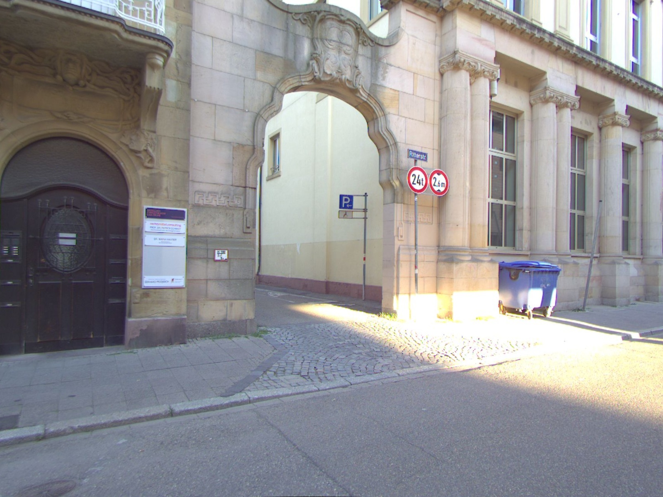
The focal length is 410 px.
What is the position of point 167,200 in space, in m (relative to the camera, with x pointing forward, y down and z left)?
(6.24, -0.71, 2.55)

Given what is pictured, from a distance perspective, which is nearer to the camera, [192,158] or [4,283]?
[4,283]

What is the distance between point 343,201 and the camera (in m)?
11.9

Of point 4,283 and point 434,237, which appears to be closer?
point 4,283

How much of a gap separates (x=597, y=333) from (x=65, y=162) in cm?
1314

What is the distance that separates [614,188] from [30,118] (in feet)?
51.3

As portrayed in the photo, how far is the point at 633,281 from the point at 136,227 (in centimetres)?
1661

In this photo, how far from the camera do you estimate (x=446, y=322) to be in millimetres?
8852

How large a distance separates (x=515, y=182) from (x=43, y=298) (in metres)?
11.6

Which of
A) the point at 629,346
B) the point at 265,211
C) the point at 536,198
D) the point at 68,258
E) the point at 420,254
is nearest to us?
the point at 68,258

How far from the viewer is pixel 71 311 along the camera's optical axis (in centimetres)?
583

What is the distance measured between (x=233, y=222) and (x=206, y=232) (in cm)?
51

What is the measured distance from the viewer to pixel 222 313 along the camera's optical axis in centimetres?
697

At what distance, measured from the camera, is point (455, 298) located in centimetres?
947

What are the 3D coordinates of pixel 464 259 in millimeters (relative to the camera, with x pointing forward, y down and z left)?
(9611, 251, -3069)

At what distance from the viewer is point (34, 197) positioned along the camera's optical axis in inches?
219

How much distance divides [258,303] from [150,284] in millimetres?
4400

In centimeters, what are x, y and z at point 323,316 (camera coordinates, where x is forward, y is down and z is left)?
(881, 141, 17)

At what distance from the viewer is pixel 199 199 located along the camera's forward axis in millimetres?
6915

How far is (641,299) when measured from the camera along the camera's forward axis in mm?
14124

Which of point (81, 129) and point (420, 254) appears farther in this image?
point (420, 254)

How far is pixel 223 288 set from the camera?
702 cm

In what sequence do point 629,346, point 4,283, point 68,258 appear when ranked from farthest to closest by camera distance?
point 629,346 → point 68,258 → point 4,283
